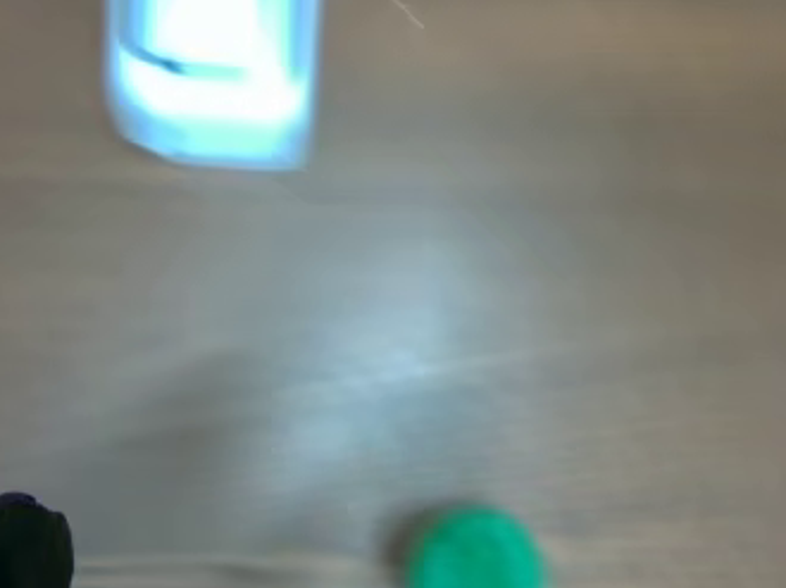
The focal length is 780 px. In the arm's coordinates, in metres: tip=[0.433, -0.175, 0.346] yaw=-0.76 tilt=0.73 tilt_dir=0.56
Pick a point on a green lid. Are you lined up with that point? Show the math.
Green lid: pixel (475, 574)
Going straight down, the gripper lands at: (282, 479)
Error right in the image ≈ 0.085 m
Error up in the image ≈ -0.040 m
Image right, in the arm's axes = (cos(yaw), sin(yaw)) = (cos(-0.76), sin(-0.76)) = (0.725, -0.689)
Image up, in the arm's axes = (-sin(yaw), cos(yaw)) = (0.689, 0.725)
Move = error right · image right + error up · image up = 0.085 · (0.725, -0.689) + (-0.040) · (0.689, 0.725) = (0.034, -0.088) m
Goal = tip + move = (0.433, -0.175) + (0.034, -0.088) = (0.467, -0.263) m
Distance to move = √(0.034² + (-0.088)²) = 0.094 m
Lined up (within 0.02 m)? 0.094 ≥ 0.02, so no
